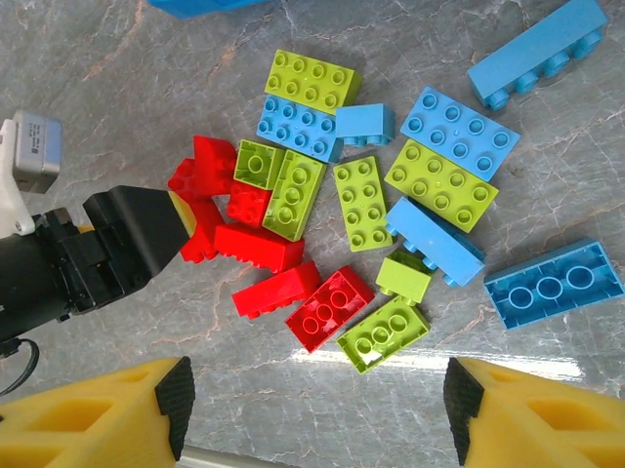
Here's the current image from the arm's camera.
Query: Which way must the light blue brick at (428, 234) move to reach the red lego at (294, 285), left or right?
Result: Left.
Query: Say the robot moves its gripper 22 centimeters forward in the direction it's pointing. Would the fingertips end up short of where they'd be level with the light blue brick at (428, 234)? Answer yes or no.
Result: No.
